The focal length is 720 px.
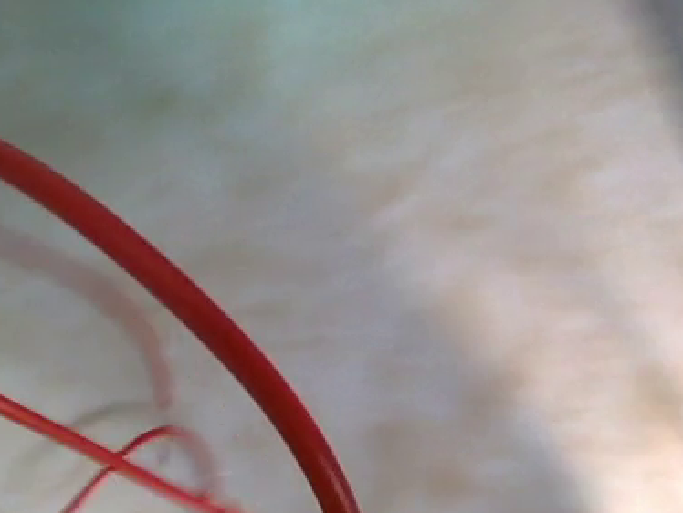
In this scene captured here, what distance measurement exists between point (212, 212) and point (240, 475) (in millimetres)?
106

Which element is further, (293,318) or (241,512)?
(293,318)

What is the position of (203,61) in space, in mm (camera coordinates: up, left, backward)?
(83, 59, -312)

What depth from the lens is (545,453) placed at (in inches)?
14.41

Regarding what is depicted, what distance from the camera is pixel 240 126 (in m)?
0.314

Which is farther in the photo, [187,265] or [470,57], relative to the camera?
[470,57]

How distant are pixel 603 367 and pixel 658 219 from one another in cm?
12.7

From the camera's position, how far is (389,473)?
0.312 metres

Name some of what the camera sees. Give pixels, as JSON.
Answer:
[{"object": "red cable", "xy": [154, 280]}]

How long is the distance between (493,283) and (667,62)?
276mm

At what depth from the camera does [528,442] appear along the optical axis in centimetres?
36.2

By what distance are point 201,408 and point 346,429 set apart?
6.6 cm

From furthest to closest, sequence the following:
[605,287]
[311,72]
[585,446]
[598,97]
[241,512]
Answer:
1. [598,97]
2. [605,287]
3. [585,446]
4. [311,72]
5. [241,512]

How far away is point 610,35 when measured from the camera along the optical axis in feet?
1.629

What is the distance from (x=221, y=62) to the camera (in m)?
0.317

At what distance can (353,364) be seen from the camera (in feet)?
1.035

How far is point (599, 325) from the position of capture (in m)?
0.416

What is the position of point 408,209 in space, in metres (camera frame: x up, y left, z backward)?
(0.023, -0.033, -0.355)
